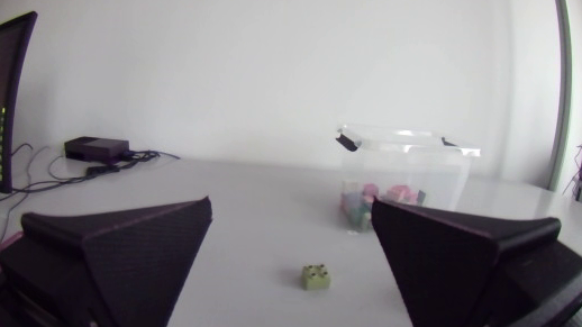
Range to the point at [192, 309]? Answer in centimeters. 25.1 centimeters
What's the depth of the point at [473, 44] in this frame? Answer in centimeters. 71.0 centimeters
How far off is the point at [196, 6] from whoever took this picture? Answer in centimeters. 66.4 centimeters
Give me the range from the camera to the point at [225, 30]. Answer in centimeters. 69.5 centimeters
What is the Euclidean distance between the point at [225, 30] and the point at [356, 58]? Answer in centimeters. 42.3 centimeters
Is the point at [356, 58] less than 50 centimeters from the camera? no
